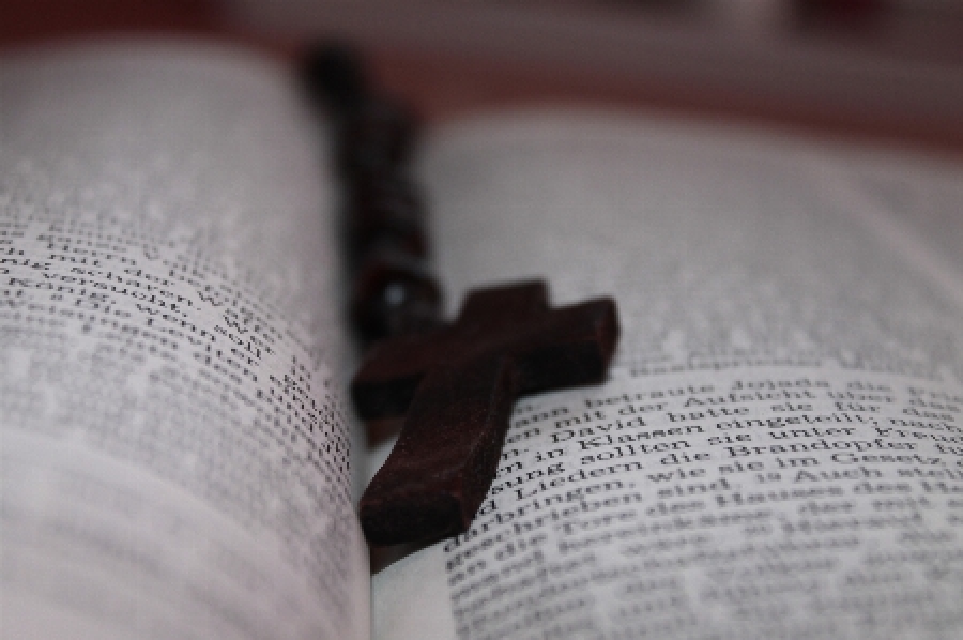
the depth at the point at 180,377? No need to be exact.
approximately 6 inches

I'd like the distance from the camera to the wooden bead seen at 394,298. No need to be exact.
approximately 7 inches

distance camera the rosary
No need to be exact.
approximately 7 inches

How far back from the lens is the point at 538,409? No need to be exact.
approximately 6 inches

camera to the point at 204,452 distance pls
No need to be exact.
approximately 5 inches

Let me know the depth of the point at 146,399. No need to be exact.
approximately 5 inches

